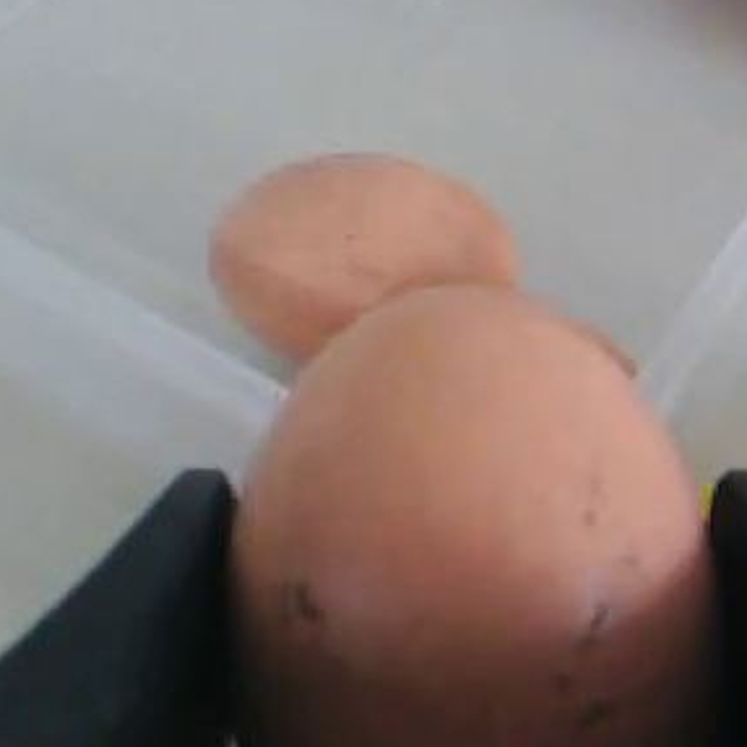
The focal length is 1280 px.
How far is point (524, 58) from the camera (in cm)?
33.5
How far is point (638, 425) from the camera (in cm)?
10.5
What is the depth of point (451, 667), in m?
0.09
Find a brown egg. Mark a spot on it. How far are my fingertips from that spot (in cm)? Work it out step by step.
Where the fingertips would meet: at (477, 563), depth ≈ 12.0 cm
Brown egg: at (477, 612), depth ≈ 9.1 cm
Ahead = object depth - fingertip depth = 9.1 - 12.0 = -2.9 cm
Right of the fingertips ≈ 0.0 cm
Down from the fingertips ≈ -0.4 cm
Straight-line distance = sqrt(ahead^2 + right^2 + down^2) = sqrt((-2.9)^2 + 0.0^2 + (-0.4)^2) = 2.9 cm
